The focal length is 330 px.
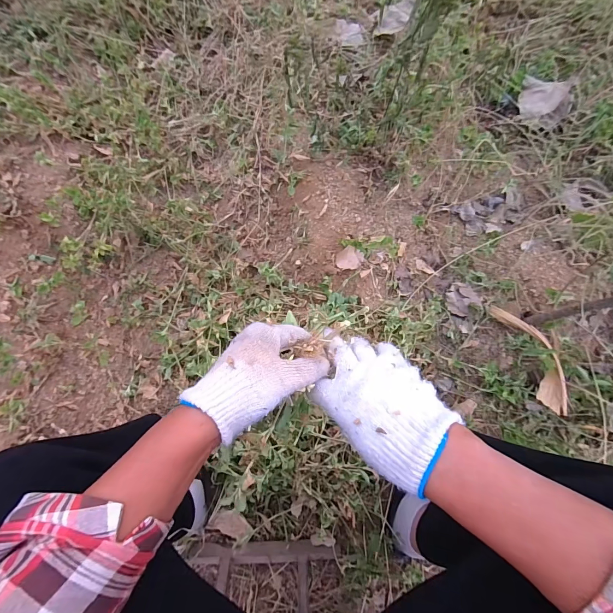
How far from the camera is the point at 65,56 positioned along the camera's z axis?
2.379 ft

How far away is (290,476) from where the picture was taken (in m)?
0.55

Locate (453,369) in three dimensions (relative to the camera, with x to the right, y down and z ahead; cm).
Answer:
(32.0, 13.7, 72.0)

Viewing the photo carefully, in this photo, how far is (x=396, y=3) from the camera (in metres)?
0.78

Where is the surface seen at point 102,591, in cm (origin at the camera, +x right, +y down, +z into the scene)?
(-13.3, 18.7, 21.6)

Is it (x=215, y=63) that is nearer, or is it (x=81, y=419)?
(x=81, y=419)

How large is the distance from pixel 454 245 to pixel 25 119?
97.6 centimetres

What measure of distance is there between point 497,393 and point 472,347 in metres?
0.10

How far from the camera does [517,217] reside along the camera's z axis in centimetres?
86.9

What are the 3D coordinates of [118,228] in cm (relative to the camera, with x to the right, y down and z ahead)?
(-37.3, -15.6, 65.6)

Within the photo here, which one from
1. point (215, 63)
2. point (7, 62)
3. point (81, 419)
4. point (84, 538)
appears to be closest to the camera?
point (84, 538)

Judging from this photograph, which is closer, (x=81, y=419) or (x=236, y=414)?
(x=236, y=414)

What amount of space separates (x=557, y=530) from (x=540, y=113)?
1029 mm

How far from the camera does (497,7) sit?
0.98 meters

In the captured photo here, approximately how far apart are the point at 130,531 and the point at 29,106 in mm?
755

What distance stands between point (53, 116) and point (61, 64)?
5.85 inches

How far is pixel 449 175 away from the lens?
87.4cm

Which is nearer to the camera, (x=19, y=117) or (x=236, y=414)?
(x=236, y=414)

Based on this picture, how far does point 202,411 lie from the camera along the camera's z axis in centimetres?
24.3

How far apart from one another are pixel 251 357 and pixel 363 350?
0.11 metres

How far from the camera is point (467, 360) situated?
0.73m

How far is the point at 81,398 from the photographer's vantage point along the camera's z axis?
0.60 metres

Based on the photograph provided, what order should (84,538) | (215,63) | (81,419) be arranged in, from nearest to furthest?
(84,538) < (81,419) < (215,63)
